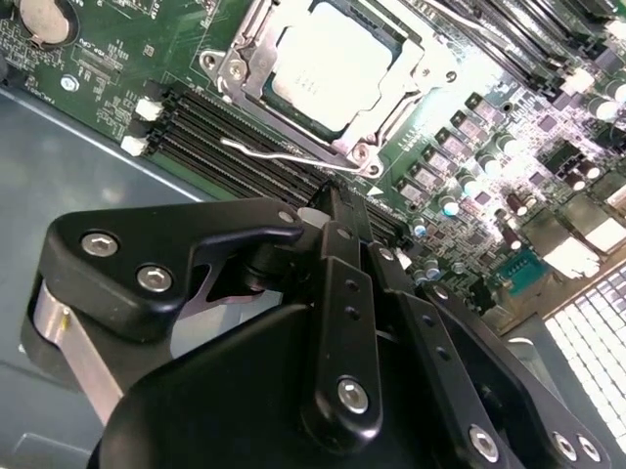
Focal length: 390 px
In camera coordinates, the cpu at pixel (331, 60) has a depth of 167mm.
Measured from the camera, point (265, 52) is 167mm away.
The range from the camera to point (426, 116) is 186mm.
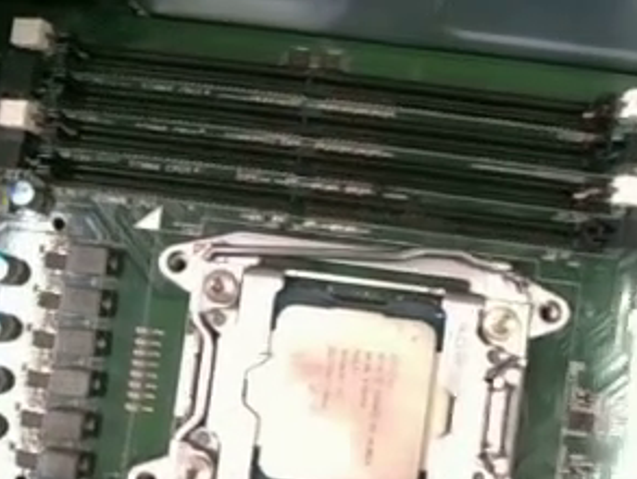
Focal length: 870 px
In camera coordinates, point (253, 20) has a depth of 229mm.
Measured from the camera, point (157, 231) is 222mm away.
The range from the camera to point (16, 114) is 208mm.
